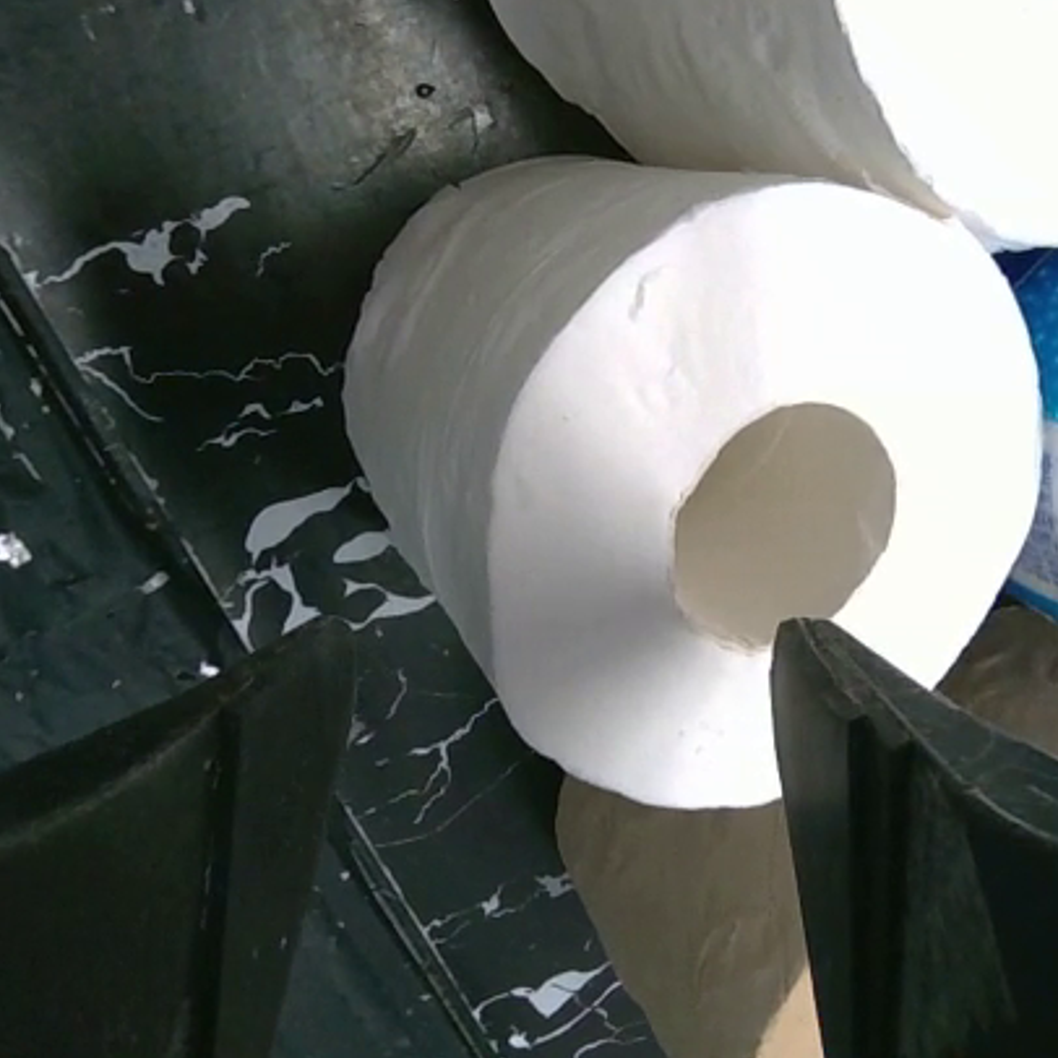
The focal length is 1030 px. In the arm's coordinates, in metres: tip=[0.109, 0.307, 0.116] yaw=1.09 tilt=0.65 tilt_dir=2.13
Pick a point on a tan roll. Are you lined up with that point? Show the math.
Tan roll: pixel (686, 889)
Where the gripper would land if it went straight down: (555, 628)
Offset right in the picture ≈ 0.043 m
Offset up in the picture ≈ -0.086 m
Picture right, in the arm's axes = (cos(yaw), sin(yaw)) = (cos(1.09), sin(1.09)) = (0.462, 0.887)
Picture up, in the arm's axes = (-sin(yaw), cos(yaw)) = (-0.887, 0.462)
Move = offset right × picture right + offset up × picture up = 0.043 × (0.462, 0.887) + (-0.086) × (-0.887, 0.462) = (0.096, -0.002) m
New position = tip + move = (0.109, 0.307) + (0.096, -0.002) = (0.205, 0.305) m
Distance to move = √(0.096² + (-0.002)²) = 0.096 m
Lined up (within 0.02 m)? 0.096 ≥ 0.02, so no
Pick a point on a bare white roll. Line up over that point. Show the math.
Bare white roll: pixel (671, 413)
Where the gripper would land if it went straight down: (555, 628)
Offset right in the picture ≈ 0.018 m
Offset up in the picture ≈ 0.031 m
Picture right, in the arm's axes = (cos(yaw), sin(yaw)) = (cos(1.09), sin(1.09)) = (0.462, 0.887)
Picture up, in the arm's axes = (-sin(yaw), cos(yaw)) = (-0.887, 0.462)
Move = offset right × picture right + offset up × picture up = 0.018 × (0.462, 0.887) + 0.031 × (-0.887, 0.462) = (-0.019, 0.030) m
New position = tip + move = (0.109, 0.307) + (-0.019, 0.030) = (0.090, 0.337) m
Distance to move = √((-0.019)² + 0.030²) = 0.036 m
Lined up to begin with (within 0.02 m)? 0.036 ≥ 0.02, so no
